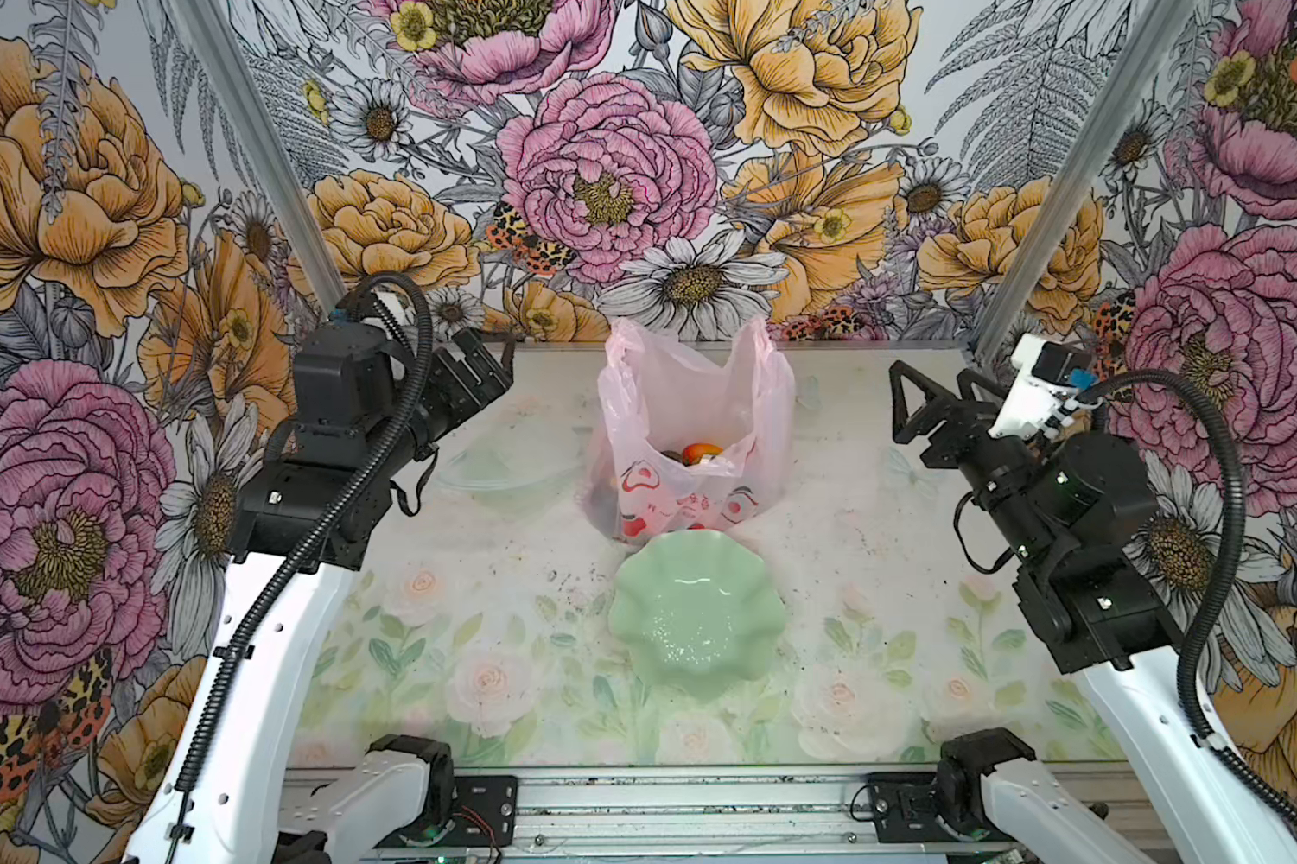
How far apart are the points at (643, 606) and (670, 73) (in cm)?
73.9
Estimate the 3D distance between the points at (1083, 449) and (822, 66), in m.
0.66
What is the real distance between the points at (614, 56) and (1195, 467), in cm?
91.1
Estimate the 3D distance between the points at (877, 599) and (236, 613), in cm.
79.6
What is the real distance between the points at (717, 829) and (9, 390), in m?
0.83
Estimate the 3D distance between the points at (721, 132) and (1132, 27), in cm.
54.7
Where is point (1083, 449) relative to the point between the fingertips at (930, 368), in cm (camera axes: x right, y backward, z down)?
3.5, 17.8, 7.0
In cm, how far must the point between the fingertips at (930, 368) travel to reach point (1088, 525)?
22.5
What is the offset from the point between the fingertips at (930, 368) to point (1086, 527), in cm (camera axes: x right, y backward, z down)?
3.4, 18.4, 12.6
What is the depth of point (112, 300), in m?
0.70
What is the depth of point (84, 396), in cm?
66.4
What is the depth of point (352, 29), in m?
0.86
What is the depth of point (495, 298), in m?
1.20
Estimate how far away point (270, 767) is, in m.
0.40
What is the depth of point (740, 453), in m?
0.81
